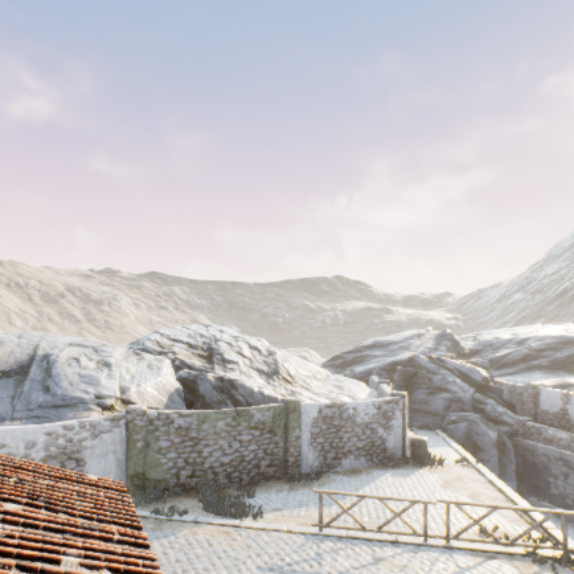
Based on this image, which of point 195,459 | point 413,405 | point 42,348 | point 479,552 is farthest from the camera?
point 413,405

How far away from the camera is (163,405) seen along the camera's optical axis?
1723 centimetres

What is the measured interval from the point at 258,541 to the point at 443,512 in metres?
6.58

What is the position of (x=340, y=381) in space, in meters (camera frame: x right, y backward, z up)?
(3.82, -31.06, -7.22)

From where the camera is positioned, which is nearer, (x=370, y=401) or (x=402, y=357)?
(x=370, y=401)

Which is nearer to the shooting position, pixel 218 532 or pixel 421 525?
pixel 218 532

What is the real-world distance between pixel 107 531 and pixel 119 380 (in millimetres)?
12443

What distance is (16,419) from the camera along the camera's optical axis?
43.3 ft

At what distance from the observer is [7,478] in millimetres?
5307

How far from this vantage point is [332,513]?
527 inches

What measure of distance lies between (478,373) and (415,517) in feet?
60.8

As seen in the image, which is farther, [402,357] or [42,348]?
[402,357]

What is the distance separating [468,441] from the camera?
2543 centimetres

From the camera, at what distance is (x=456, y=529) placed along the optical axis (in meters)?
12.7

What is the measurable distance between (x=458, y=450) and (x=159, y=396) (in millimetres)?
15289

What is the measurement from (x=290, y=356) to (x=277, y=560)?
25.6 metres

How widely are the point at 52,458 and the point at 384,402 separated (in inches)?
547

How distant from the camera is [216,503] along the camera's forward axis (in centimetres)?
1343

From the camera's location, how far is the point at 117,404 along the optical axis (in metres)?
15.2

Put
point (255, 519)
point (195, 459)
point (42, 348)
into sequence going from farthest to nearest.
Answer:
point (42, 348)
point (195, 459)
point (255, 519)

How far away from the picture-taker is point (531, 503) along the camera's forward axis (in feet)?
76.5

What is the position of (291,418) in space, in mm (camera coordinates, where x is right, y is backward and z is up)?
(140, -16927, -5515)

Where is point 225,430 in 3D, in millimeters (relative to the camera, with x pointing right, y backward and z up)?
(-2404, -15660, -5644)
